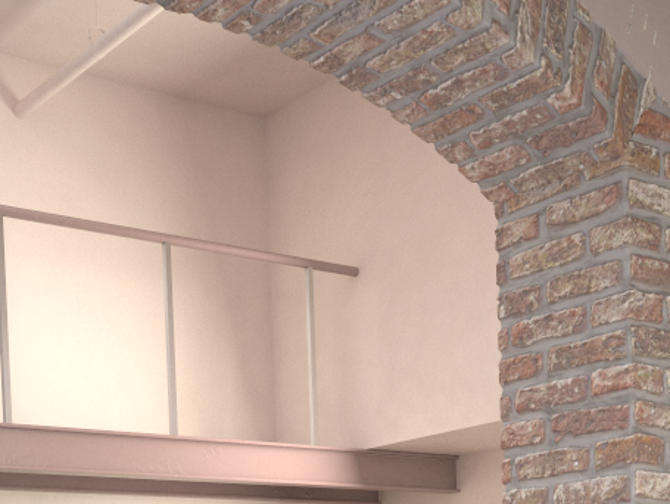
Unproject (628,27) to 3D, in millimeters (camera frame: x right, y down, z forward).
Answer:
(625, -450, 3196)

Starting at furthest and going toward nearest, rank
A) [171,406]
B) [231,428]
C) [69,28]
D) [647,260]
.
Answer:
1. [231,428]
2. [69,28]
3. [171,406]
4. [647,260]

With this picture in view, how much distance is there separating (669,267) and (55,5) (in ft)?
14.9

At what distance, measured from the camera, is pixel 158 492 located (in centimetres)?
718

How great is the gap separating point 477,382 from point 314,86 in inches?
85.2

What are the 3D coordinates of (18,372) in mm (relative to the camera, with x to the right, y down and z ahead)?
(-1629, 584, 7020)

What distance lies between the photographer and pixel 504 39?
2.95m

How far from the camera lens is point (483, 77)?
3064 millimetres

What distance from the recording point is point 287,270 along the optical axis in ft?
26.4

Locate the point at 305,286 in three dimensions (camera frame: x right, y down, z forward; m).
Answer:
(-0.15, 0.18, 7.34)

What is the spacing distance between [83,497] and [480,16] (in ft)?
15.2

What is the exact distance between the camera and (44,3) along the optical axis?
275 inches

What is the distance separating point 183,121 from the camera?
8074mm

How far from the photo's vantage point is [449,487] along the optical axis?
7619 mm

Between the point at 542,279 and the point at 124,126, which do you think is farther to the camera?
the point at 124,126

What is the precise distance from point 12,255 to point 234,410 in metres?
1.51

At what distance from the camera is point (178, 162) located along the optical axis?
7.99 meters

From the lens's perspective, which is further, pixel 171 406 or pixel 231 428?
pixel 231 428

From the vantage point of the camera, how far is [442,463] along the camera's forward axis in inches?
300

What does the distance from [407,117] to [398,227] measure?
4.09 m

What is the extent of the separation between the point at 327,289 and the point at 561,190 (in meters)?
4.53

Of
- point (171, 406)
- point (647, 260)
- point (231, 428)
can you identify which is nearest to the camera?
point (647, 260)

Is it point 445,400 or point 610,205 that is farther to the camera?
point 445,400
